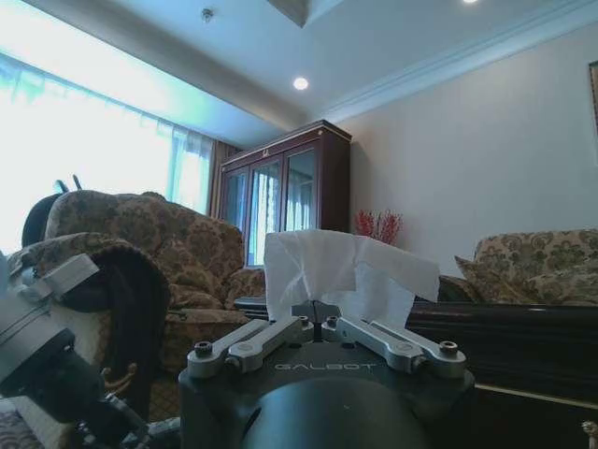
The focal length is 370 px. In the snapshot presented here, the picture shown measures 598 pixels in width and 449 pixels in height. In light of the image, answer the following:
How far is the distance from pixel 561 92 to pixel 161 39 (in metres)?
2.906

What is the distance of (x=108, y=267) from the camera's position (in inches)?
38.56

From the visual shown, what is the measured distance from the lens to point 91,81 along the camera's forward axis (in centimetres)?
319.0

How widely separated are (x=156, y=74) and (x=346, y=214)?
1.991 m

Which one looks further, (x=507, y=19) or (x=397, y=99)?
(x=397, y=99)

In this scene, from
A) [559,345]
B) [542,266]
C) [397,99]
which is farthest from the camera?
[397,99]

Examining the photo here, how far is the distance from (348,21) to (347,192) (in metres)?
1.367

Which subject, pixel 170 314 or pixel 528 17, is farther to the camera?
pixel 528 17

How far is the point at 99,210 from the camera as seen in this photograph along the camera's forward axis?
158.4 cm

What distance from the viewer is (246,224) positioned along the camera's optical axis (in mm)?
3753

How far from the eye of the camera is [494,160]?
99.87 inches

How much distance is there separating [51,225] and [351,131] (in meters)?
2.717

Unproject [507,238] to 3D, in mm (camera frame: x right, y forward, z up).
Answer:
(1247, 2131, -65)

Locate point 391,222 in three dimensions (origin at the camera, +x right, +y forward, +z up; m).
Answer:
(0.784, 2.956, 0.046)

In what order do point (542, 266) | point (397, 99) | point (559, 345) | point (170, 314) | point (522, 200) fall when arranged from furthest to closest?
point (397, 99) → point (522, 200) → point (542, 266) → point (170, 314) → point (559, 345)

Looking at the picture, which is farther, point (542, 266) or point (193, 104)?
point (193, 104)

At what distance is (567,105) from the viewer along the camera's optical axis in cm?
228.3

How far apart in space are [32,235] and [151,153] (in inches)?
95.11

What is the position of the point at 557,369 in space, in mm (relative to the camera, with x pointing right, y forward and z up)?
(310, 429, -168)

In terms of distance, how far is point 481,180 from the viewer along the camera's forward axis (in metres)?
2.574

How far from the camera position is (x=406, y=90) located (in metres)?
3.160

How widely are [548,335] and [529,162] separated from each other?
238.1 cm

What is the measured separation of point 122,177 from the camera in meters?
3.529
